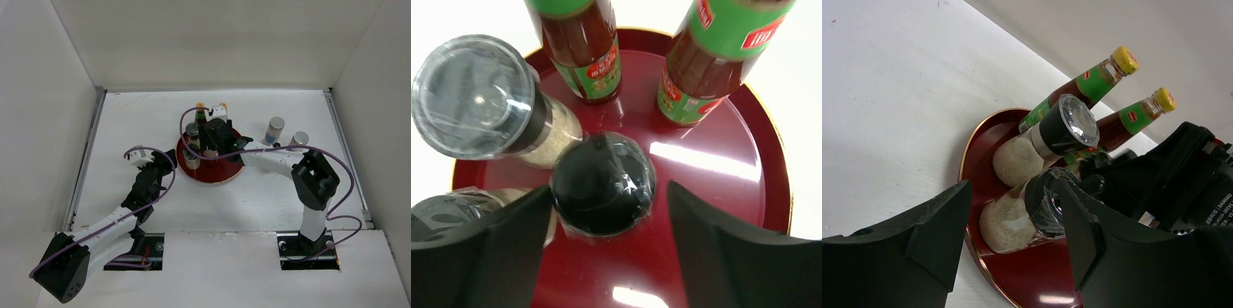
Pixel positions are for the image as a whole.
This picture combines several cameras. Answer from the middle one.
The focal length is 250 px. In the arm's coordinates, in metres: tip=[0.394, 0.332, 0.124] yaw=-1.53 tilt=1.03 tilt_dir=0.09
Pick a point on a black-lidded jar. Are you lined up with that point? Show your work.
Black-lidded jar: at (602, 183)
Spot straight below the gripper: (609, 189)
Gap right in the image ≈ -0.001 m
Gap up in the image ≈ 0.002 m
Image right, in the arm's axes = (cos(yaw), sin(yaw)) = (cos(-1.53), sin(-1.53)) = (0.041, -0.999)
Image up, in the arm's axes = (-sin(yaw), cos(yaw)) = (0.999, 0.041)
Move = gap right × image right + gap up × image up = -0.001 × (0.041, -0.999) + 0.002 × (0.999, 0.041) = (0.002, 0.001) m
New position = tip + move = (0.394, 0.332) + (0.002, 0.001) = (0.396, 0.333) m
Length of the move = √(0.002² + 0.001²) = 0.002 m
Lined up (within 0.02 m)? 0.002 < 0.02, so yes
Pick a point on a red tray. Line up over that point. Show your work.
Red tray: at (732, 186)
Spot straight below the gripper: (609, 189)
Gap right in the image ≈ 0.106 m
Gap up in the image ≈ 0.003 m
Image right, in the arm's axes = (cos(yaw), sin(yaw)) = (cos(-1.53), sin(-1.53)) = (0.041, -0.999)
Image up, in the arm's axes = (-sin(yaw), cos(yaw)) = (0.999, 0.041)
Move = gap right × image right + gap up × image up = 0.106 × (0.041, -0.999) + 0.003 × (0.999, 0.041) = (0.007, -0.106) m
New position = tip + move = (0.394, 0.332) + (0.007, -0.106) = (0.401, 0.226) m
Length of the move = √(0.007² + (-0.106)²) = 0.106 m
Lined up before the move (within 0.02 m)? 0.106 ≥ 0.02, so no
